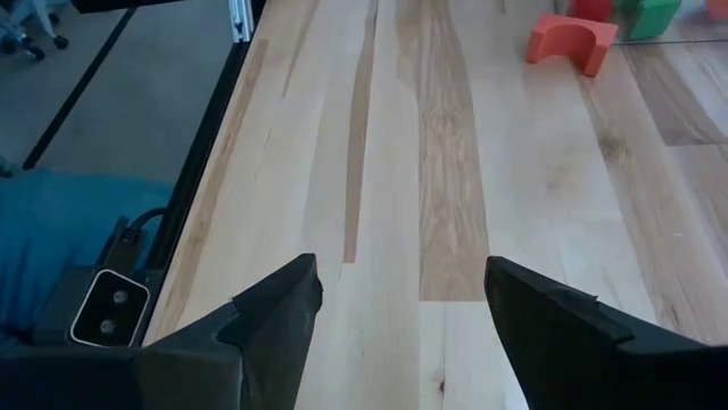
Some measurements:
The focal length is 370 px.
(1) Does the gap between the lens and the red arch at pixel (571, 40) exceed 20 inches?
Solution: no
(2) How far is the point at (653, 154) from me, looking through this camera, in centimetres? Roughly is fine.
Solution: 26 centimetres, roughly.
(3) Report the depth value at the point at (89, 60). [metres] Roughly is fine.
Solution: Maybe 2.06 metres.
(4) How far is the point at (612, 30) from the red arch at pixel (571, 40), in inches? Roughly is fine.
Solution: Somewhere around 1 inch.
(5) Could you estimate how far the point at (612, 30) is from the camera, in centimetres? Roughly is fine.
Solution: Maybe 29 centimetres.
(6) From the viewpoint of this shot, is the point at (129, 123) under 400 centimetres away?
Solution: yes
